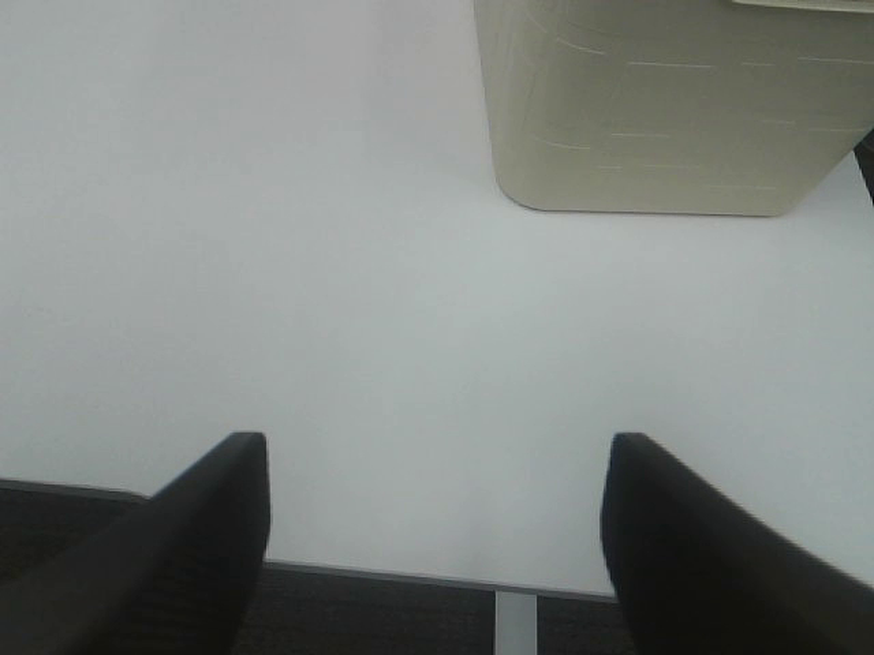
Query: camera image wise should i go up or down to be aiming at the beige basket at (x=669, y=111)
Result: Up
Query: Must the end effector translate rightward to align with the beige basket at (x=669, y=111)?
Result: Yes
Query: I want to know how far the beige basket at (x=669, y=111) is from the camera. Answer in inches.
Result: About 13.5 inches
